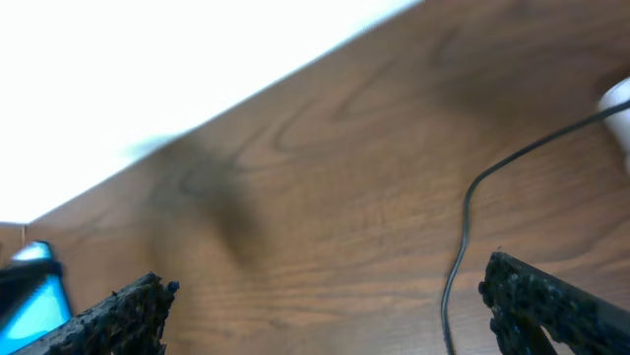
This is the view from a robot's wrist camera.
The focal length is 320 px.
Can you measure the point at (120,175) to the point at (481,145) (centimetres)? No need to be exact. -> 66 centimetres.
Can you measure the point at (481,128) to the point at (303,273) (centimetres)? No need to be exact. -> 26 centimetres.
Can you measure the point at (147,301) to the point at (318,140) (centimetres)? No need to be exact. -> 36 centimetres.
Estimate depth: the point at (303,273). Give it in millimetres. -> 399 millimetres.
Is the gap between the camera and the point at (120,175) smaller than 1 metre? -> Yep.
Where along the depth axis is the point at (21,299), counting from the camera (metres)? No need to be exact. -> 0.26 metres.
